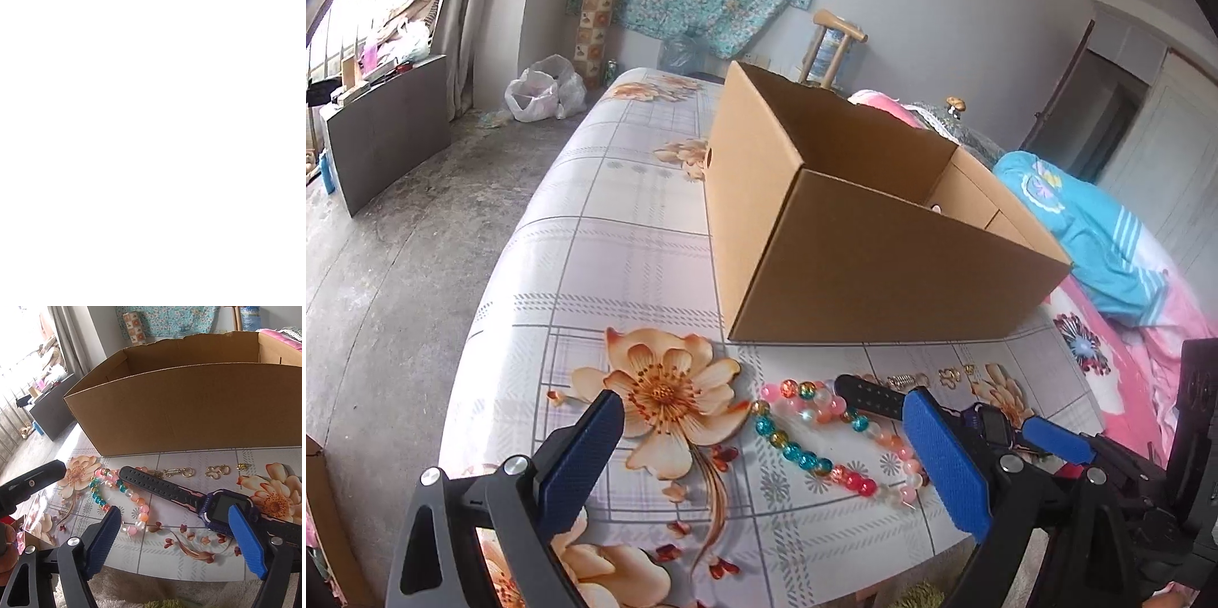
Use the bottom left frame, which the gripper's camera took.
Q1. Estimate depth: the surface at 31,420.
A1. Maybe 188.2 cm.

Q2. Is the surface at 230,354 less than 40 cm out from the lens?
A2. Yep

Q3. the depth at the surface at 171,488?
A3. About 17.6 cm from the camera.

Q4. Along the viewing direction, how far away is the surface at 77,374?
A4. I'd say 162.4 cm.

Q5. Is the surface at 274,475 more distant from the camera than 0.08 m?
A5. Yep

